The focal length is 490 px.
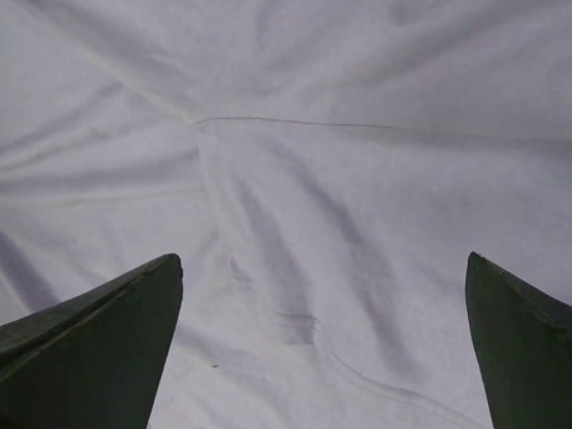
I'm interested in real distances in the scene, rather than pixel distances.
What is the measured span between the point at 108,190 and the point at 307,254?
0.130 meters

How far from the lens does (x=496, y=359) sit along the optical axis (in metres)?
0.113

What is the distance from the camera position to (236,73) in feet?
0.731

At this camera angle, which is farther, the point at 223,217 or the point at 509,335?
the point at 223,217

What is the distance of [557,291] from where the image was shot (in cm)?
19.3

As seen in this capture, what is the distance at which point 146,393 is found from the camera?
5.00 inches

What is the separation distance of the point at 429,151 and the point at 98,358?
0.469ft

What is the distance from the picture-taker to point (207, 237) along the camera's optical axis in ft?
0.903

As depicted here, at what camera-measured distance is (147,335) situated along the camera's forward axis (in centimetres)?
12.7

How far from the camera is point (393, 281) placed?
0.750ft

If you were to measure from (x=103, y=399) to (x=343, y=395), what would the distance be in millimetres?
195

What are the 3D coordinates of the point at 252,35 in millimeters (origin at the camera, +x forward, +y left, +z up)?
(211, 14, 76)

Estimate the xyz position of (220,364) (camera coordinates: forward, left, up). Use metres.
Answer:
(0.320, 0.041, -0.095)

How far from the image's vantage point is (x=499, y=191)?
188 mm

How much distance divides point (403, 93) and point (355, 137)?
2.9 centimetres

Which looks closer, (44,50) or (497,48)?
(497,48)

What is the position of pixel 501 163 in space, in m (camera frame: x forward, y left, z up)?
(0.183, -0.083, 0.020)

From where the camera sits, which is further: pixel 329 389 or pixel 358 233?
pixel 329 389

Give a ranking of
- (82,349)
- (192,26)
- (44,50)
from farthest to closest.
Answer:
(44,50)
(192,26)
(82,349)

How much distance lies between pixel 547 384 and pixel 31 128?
31.0cm

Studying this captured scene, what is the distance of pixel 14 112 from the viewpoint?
0.310m

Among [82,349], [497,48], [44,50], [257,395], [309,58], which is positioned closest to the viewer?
[82,349]

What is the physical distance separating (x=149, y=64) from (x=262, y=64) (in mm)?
63
